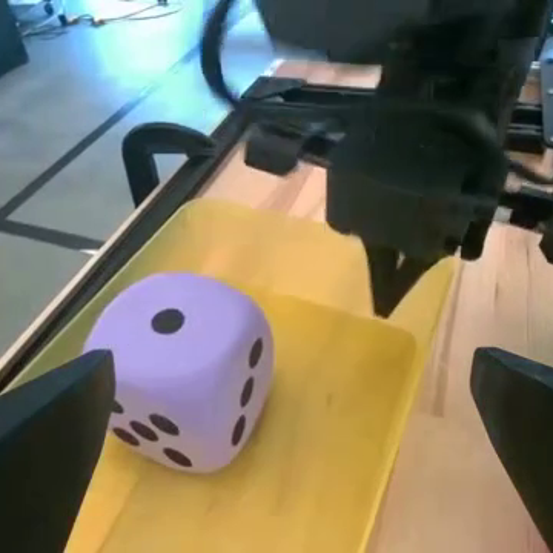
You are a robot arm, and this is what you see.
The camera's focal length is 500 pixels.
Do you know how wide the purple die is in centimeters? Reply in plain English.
Something like 10.2 cm.
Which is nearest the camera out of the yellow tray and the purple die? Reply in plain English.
The purple die sits closer.
